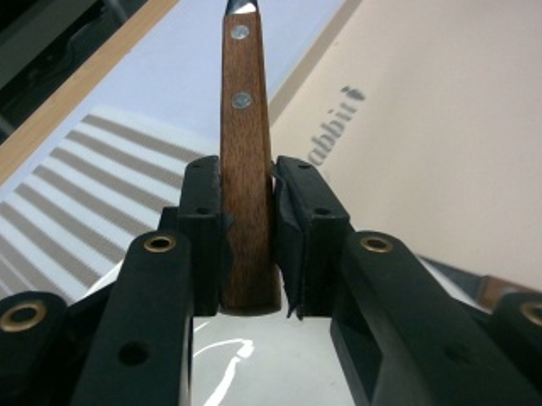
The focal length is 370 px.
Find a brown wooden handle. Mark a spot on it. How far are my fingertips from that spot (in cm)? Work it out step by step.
Where the fingertips would meet: pixel (256, 209), depth ≈ 11.2 cm
Brown wooden handle: pixel (251, 288), depth ≈ 9.2 cm
Forward = object depth − fingertip depth = 9.2 − 11.2 = -2.0 cm
Right of the fingertips ≈ -0.3 cm
Down from the fingertips ≈ 1.9 cm
Total distance = √(forward² + right² + down²) = √((-2.0)² + (-0.3)² + 1.9²) = 2.8 cm
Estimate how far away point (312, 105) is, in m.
0.265
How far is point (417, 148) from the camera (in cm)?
21.7
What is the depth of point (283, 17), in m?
0.347
